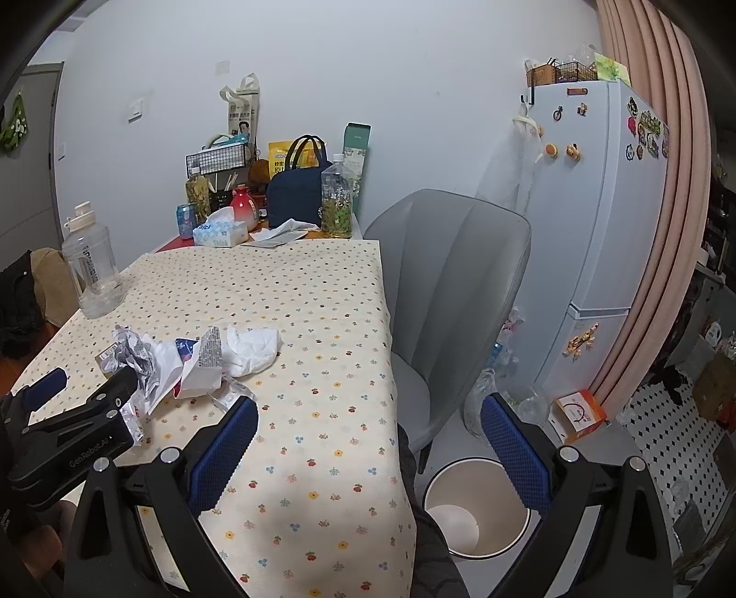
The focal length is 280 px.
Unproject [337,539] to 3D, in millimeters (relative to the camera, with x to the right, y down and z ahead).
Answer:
(-22, 167, 162)

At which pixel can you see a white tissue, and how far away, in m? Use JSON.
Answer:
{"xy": [253, 345], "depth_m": 0.315}

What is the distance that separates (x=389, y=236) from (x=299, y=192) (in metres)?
0.289

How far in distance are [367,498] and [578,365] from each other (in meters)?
1.198

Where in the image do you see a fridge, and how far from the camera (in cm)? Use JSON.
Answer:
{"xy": [597, 206], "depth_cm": 63.8}

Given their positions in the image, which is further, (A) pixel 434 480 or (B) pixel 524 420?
(B) pixel 524 420

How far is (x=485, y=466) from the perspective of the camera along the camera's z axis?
21.05 inches

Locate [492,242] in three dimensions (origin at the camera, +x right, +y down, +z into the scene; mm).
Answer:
(259, -152, 534)

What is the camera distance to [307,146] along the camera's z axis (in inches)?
31.38

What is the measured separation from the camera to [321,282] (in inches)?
20.19

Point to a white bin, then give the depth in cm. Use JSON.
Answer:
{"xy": [479, 508], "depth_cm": 58.4}

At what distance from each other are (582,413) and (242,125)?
186.9 centimetres

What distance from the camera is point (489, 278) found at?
51.2 cm

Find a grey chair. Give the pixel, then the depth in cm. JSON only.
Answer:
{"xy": [450, 294], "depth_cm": 63.8}

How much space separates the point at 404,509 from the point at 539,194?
3.864ft

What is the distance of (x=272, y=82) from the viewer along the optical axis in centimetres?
77.4

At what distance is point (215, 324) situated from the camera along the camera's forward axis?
1.240 feet

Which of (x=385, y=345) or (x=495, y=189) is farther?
(x=495, y=189)

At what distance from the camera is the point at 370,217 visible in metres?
1.129

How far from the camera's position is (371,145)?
3.164 feet

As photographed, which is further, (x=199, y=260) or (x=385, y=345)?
(x=199, y=260)
